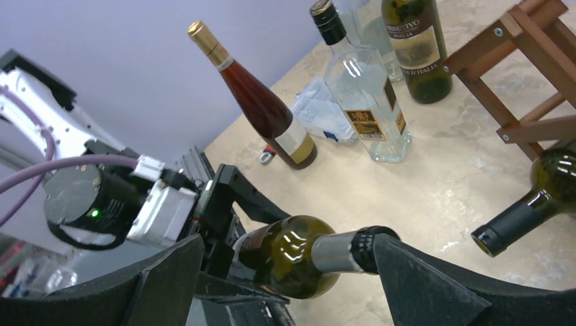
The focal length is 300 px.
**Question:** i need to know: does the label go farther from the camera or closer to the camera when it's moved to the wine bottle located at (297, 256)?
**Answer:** Closer

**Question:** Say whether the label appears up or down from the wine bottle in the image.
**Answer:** Up

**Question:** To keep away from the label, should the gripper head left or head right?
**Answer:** Left

